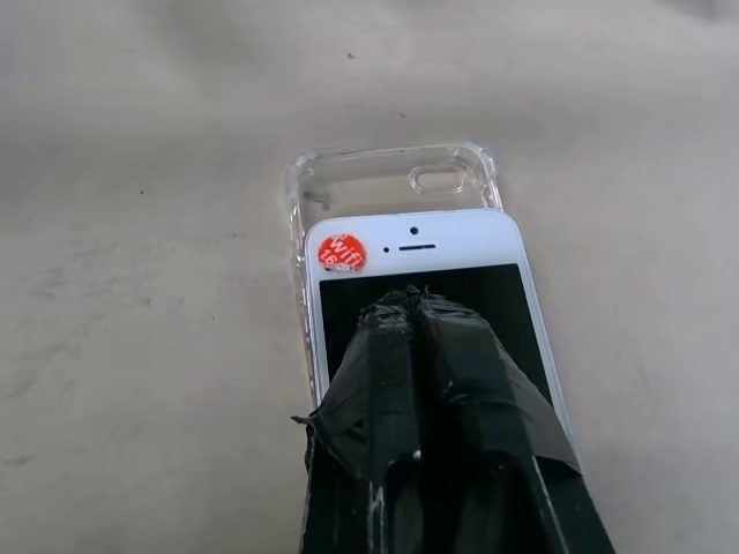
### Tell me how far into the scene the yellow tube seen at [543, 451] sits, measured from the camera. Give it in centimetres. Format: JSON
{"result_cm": null}

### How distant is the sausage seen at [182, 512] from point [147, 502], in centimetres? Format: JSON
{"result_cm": null}

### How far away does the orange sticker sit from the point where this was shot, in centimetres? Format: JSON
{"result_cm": 11.2}

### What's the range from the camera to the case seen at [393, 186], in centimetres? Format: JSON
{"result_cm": 12.9}

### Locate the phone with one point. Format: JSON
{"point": [473, 284]}

